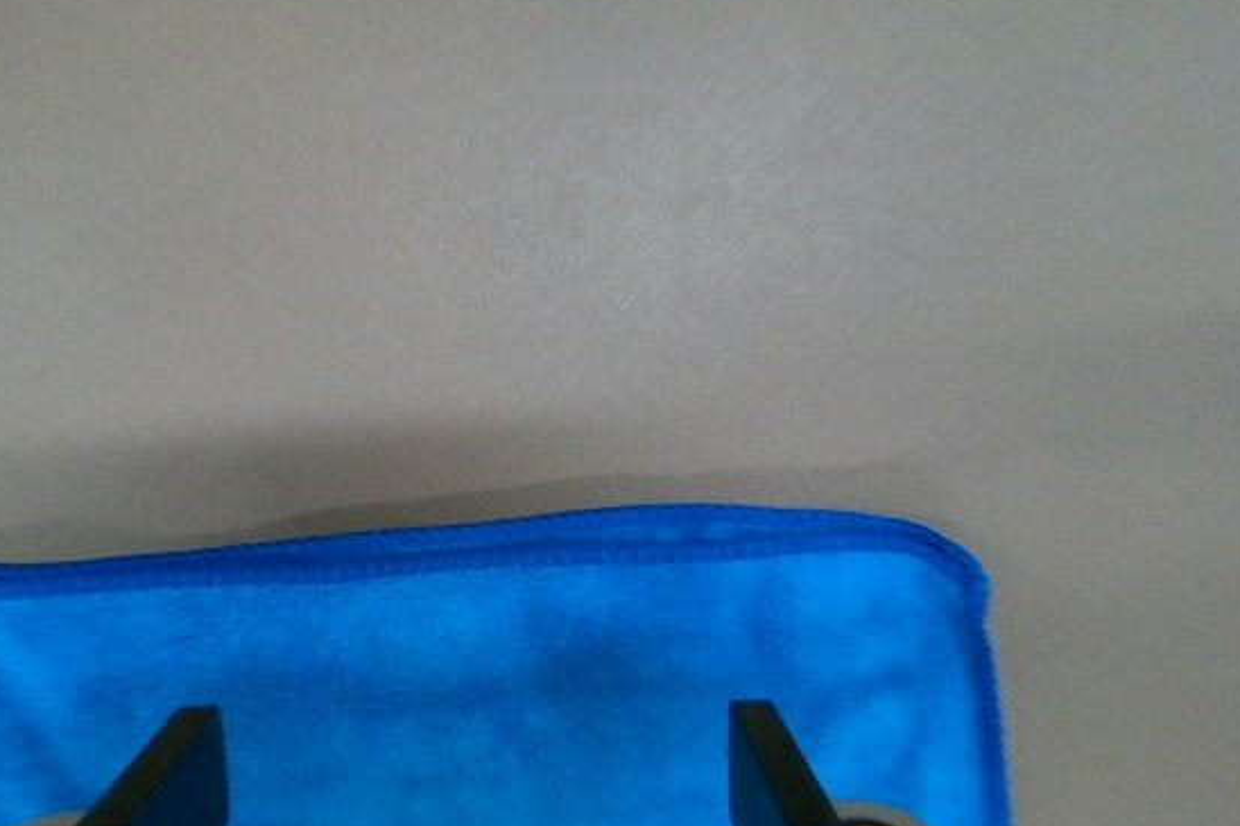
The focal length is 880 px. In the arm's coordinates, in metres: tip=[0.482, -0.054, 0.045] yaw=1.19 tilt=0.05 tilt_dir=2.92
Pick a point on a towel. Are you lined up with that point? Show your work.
Towel: at (476, 711)
Spot straight below the gripper: (488, 644)
Offset right in the picture ≈ -0.004 m
Offset up in the picture ≈ -0.018 m
Picture right, in the arm's axes = (cos(yaw), sin(yaw)) = (cos(1.19), sin(1.19)) = (0.372, 0.928)
Picture up, in the arm's axes = (-sin(yaw), cos(yaw)) = (-0.928, 0.372)
Move = offset right × picture right + offset up × picture up = -0.004 × (0.372, 0.928) + (-0.018) × (-0.928, 0.372) = (0.015, -0.010) m
Target = tip + move = (0.482, -0.054) + (0.015, -0.010) = (0.497, -0.064) m
Distance to move = √(0.015² + (-0.010)²) = 0.018 m
Lined up (within 0.02 m)? 0.018 < 0.02, so yes
